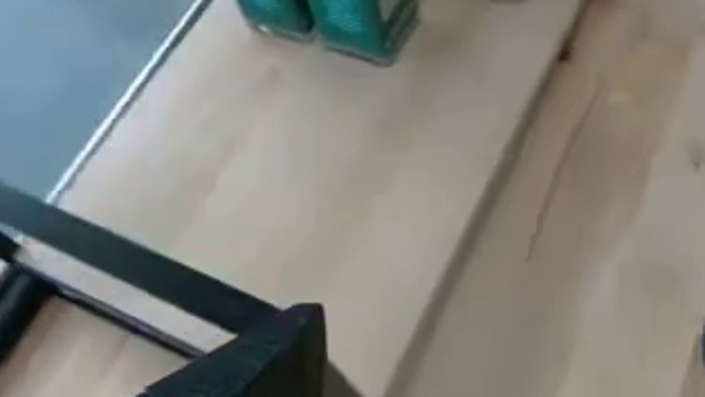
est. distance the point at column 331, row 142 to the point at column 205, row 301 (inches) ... 8
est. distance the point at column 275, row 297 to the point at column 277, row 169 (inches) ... 3
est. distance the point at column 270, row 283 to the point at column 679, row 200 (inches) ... 8
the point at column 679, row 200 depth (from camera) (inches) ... 14
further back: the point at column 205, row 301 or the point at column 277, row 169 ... point at column 277, row 169
